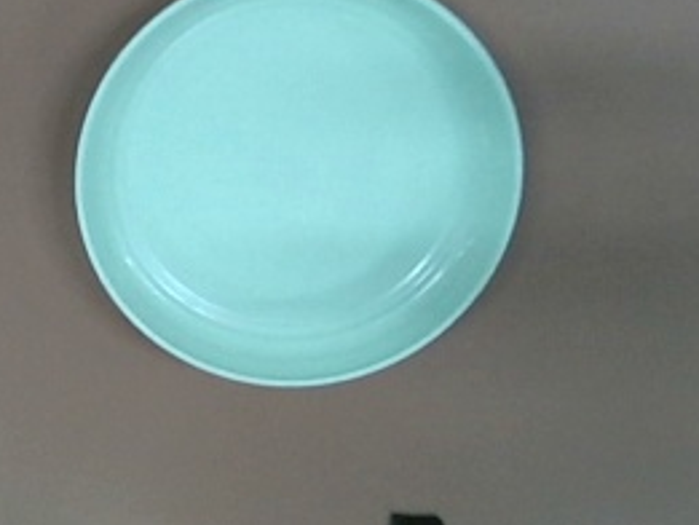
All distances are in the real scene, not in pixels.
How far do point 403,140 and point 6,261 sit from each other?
0.195 m

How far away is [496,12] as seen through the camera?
472 mm

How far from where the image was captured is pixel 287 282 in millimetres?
502

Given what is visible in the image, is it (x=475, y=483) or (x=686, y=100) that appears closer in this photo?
(x=686, y=100)

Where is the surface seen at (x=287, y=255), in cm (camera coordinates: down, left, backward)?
(-0.4, 3.0, -49.7)

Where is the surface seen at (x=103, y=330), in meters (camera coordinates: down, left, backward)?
(0.034, 0.121, -0.503)

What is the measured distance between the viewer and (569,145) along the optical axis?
50.2cm

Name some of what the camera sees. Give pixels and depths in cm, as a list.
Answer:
- green plate [301, 172]: 48.2 cm

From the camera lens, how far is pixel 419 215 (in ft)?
1.634

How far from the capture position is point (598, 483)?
57.8cm

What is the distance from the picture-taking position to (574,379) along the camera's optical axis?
21.71 inches

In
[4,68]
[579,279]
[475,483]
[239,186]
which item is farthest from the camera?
[475,483]

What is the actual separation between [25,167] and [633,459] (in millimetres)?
343

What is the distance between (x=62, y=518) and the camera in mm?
541

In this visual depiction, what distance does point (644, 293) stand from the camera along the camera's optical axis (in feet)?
1.768

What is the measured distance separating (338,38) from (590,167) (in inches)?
5.37

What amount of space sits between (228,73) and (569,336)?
21.5cm

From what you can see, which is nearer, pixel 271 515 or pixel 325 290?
pixel 325 290
